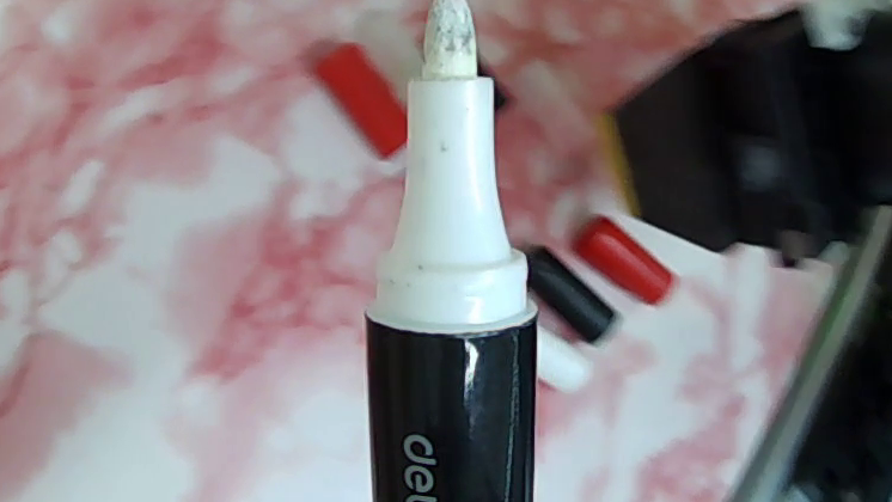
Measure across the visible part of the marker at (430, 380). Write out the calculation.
Actual span ≈ 1.4 cm
Edge pixels: (368, 380), (535, 380)
Apparent span = 535 − 368 = 167 px
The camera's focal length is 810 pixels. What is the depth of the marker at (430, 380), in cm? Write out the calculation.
Distance from the camera = focal length × actual span ÷ apparent span = 810 × 1.4 ÷ 167 = 6.8 cm
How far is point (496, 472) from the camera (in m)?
0.066
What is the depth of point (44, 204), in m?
0.208
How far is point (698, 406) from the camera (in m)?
0.292
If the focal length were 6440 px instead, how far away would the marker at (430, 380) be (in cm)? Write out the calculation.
Distance from the camera = focal length × actual span ÷ apparent span = 6440 × 1.4 ÷ 167 = 54.0 cm
